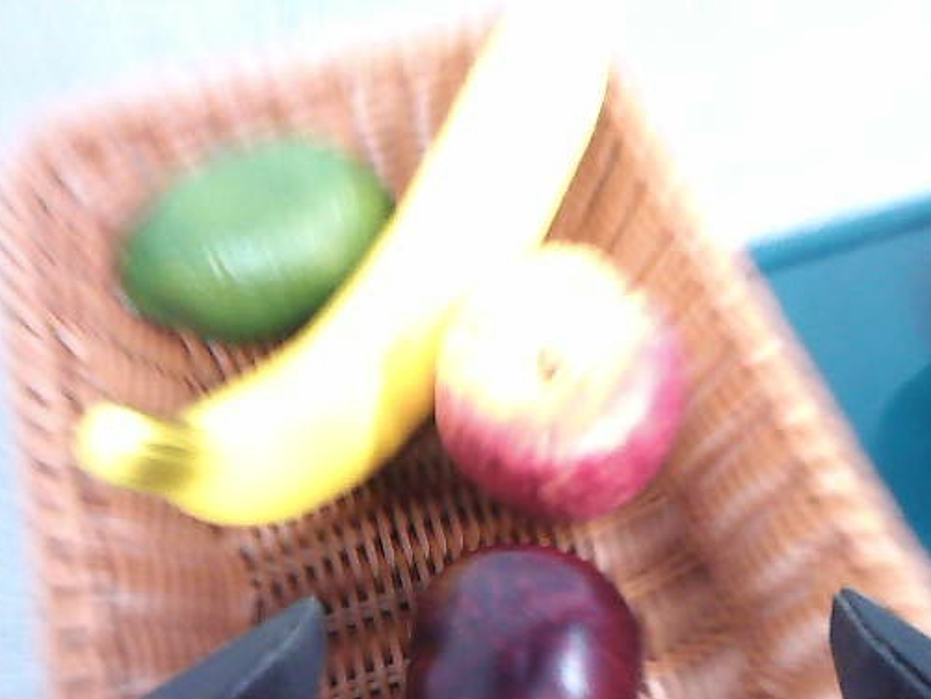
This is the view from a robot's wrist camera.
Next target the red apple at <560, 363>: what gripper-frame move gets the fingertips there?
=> left 0.6 centimeters, up 0.7 centimeters, forward 10.4 centimeters
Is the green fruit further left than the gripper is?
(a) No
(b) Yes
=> b
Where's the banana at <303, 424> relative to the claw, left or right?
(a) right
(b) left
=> b
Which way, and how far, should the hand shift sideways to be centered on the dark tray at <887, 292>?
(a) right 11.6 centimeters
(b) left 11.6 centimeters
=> a
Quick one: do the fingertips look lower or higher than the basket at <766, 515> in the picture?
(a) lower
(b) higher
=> a
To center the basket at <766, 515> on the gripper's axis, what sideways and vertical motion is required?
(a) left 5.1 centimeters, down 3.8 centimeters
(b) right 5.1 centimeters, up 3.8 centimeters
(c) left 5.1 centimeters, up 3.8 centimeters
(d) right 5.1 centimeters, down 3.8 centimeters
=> d
